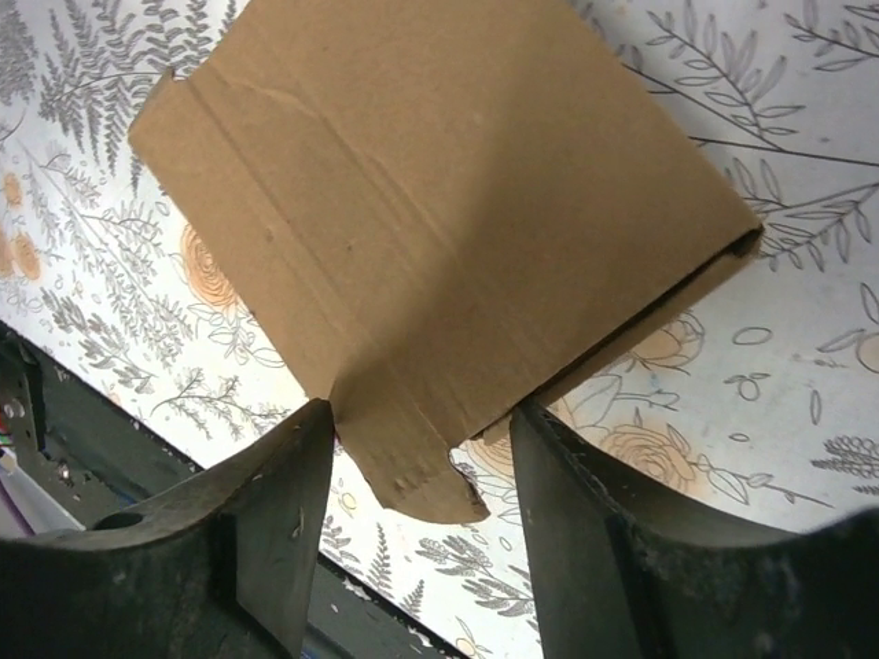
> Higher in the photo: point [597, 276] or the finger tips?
Point [597, 276].
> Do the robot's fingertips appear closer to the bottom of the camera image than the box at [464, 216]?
Yes.
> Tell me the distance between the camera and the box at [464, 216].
5.3 inches.
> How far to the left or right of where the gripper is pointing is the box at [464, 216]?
Right 0.4 inches.
